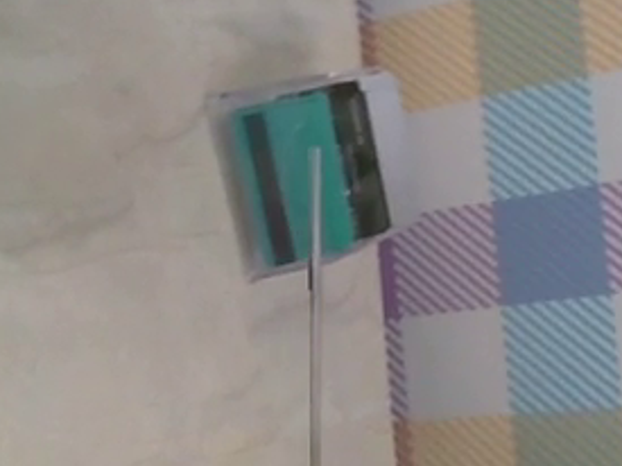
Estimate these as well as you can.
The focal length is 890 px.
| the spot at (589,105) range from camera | 71.9 cm. |
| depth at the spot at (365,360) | 64.2 cm. |
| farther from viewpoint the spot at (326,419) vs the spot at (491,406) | The spot at (491,406). |
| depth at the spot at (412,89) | 78.6 cm. |
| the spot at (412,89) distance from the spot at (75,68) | 43.7 cm. |
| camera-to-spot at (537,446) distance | 70.3 cm. |
